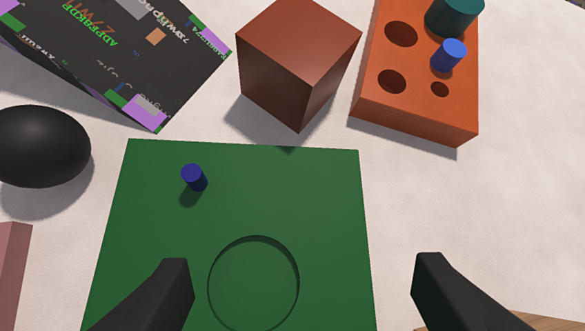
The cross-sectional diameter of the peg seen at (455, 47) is 16mm.
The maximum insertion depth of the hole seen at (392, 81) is 15mm.
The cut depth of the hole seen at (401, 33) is 14mm.
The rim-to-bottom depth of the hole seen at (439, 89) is 10mm.
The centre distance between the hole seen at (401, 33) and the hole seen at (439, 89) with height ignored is 49mm.
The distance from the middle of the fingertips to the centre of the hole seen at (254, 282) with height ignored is 15mm.
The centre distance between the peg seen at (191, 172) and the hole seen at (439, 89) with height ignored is 159mm.
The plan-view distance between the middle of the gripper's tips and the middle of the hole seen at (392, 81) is 130mm.
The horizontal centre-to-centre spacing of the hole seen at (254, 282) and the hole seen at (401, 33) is 185mm.
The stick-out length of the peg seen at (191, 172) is 17mm.
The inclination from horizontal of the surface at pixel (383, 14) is 0°.
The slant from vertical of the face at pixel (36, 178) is 14°.
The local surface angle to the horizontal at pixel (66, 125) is 64°.
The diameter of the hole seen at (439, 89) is 13mm.
